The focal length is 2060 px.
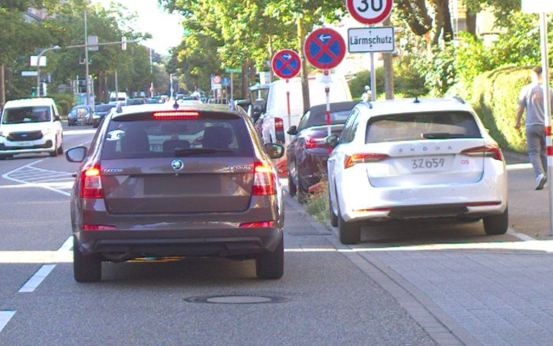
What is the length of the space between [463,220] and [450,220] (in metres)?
0.16

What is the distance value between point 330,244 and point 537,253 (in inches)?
105

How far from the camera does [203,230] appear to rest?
1563 cm

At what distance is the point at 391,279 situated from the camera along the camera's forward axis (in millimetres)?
17140

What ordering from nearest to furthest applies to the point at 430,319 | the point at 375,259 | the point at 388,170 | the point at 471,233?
the point at 430,319 → the point at 375,259 → the point at 388,170 → the point at 471,233

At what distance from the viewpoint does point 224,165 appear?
618 inches

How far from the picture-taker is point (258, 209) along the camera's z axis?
51.8 feet

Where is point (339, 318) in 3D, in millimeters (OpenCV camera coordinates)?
(434, 993, 14222)

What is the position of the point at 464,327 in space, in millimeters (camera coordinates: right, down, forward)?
(1240, 1008, 13624)

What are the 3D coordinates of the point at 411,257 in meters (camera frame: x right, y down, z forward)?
(1.28, 0.80, 19.58)

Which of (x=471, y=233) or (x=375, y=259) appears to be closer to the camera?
(x=375, y=259)

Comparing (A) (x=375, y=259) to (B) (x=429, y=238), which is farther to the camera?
(B) (x=429, y=238)

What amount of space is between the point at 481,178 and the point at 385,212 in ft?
3.30

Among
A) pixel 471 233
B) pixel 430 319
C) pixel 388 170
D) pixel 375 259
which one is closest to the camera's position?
pixel 430 319

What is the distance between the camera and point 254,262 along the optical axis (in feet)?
55.5

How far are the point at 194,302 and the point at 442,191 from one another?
5.82 m

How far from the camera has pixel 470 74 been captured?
165ft

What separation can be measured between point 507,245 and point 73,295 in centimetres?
577

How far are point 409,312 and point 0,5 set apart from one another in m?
52.2

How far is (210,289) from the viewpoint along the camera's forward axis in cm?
1636

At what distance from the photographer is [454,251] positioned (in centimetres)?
1995

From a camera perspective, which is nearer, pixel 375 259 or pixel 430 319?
pixel 430 319

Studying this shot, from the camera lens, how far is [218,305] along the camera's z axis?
15040 millimetres
